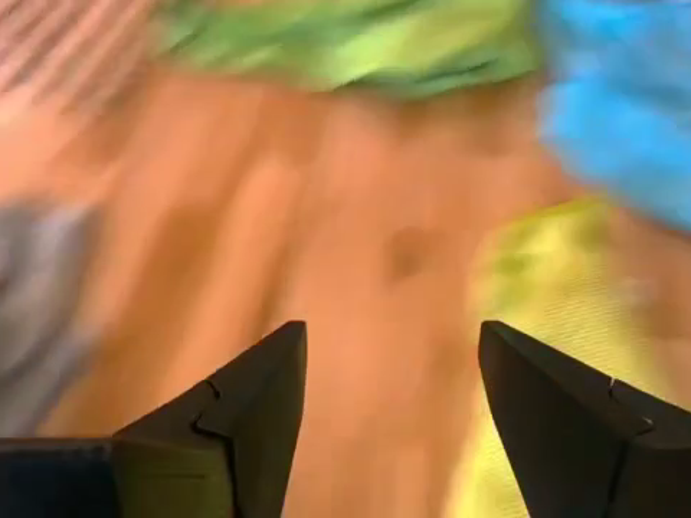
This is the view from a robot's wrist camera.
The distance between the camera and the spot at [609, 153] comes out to 344 mm.
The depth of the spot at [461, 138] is 344 mm.
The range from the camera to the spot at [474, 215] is 308 mm.
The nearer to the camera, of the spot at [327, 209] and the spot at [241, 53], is the spot at [327, 209].
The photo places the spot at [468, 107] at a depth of 363 mm.
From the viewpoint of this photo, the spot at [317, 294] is 270 mm away.
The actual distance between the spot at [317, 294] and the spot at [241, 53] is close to 221 mm.
